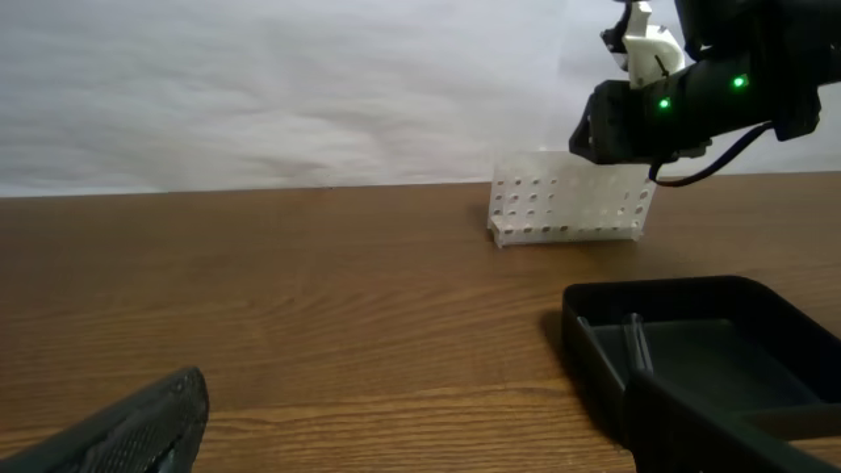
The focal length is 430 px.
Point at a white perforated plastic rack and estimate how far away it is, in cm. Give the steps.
Pixel: (565, 199)
Opposite edges: (490, 200), (652, 192)
Apparent span = sqrt((652 - 490)^2 + (200 - 192)^2) = 162 px
True span: about 18.7 cm
Distance from the camera = focal length * true span / apparent span = 430 * 18.7 / 162 = 49.6 cm
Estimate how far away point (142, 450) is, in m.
0.077
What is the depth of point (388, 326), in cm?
37.1
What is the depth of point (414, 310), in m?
0.390
